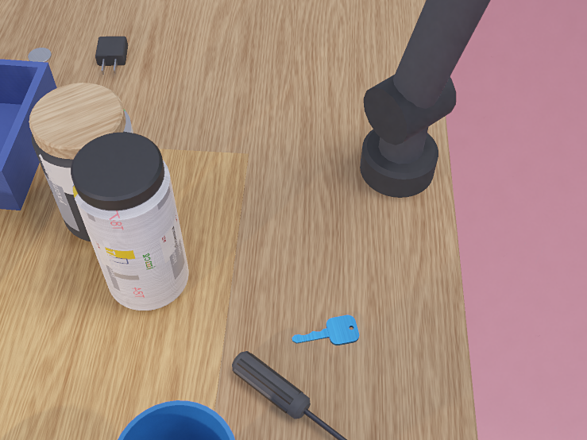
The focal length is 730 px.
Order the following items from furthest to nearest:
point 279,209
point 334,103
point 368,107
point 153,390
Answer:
point 334,103 > point 279,209 > point 368,107 > point 153,390

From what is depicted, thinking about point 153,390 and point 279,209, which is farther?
point 279,209

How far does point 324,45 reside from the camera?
0.819m

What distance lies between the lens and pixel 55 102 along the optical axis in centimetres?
58.1

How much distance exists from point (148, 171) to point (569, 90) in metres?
1.405

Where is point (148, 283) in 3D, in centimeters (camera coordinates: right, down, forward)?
(-11.5, 5.0, 57.7)

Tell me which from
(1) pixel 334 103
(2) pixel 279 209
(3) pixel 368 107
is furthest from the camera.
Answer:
(1) pixel 334 103

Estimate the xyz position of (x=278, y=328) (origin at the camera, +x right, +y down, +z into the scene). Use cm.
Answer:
(-1.3, 9.0, 60.9)

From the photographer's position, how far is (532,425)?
1.203 metres

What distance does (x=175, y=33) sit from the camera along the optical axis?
2.720 ft

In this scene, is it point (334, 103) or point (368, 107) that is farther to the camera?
point (334, 103)

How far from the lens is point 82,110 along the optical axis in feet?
1.891

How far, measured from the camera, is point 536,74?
1.705 m

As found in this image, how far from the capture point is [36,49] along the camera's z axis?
2.650 feet

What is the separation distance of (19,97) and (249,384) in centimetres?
39.4

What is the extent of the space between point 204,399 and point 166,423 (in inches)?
4.32

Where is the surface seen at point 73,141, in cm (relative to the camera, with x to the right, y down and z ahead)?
(-16.7, -5.9, 55.7)

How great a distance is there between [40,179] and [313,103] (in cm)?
28.3

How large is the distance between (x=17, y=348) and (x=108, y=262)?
11.6 cm

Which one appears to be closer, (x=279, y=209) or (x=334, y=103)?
(x=279, y=209)

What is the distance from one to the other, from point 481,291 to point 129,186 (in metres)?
0.984

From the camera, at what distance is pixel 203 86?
778 millimetres

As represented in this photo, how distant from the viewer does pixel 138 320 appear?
0.611 metres
